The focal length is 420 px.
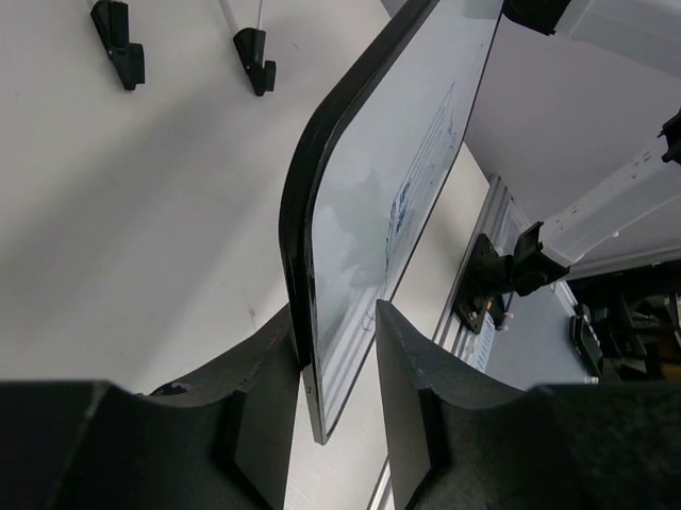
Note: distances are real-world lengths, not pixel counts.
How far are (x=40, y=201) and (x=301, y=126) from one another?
0.296m

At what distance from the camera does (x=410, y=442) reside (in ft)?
0.263

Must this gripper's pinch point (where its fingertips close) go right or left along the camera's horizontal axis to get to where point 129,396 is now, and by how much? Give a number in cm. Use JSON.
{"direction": "left", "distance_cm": 1.9}

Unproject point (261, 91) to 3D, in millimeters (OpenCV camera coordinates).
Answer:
(-91, -190, 465)

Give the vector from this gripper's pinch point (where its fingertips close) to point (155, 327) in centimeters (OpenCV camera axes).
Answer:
(-14.8, 3.6, 18.4)

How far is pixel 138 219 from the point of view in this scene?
0.344m

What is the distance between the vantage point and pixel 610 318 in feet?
7.043

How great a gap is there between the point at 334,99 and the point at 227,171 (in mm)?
355

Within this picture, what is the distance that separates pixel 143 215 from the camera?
34.6 cm

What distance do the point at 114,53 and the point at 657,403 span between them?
427 mm

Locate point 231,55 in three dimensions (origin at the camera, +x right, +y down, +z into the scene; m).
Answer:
(-0.123, -0.227, 0.457)

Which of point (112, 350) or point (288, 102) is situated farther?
point (288, 102)

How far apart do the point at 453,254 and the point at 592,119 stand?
37.8 cm

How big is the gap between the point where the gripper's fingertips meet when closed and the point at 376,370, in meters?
0.369

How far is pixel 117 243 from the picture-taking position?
32.7 centimetres

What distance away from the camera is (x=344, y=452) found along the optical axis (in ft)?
1.433

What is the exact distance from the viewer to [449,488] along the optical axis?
61 millimetres

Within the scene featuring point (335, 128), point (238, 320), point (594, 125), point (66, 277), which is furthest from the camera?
point (594, 125)

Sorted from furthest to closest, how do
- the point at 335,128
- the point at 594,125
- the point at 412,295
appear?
the point at 594,125, the point at 412,295, the point at 335,128

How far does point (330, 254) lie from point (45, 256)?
27.6 centimetres

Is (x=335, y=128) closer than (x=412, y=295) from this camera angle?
Yes

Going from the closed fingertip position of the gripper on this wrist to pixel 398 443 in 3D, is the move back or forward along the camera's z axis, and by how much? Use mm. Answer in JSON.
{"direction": "back", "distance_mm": 53}

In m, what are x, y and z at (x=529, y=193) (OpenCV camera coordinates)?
(0.407, -0.148, 0.906)

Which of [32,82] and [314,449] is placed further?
[314,449]

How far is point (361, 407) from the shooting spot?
467 millimetres

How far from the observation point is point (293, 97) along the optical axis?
1.675 feet

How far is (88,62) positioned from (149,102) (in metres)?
0.053
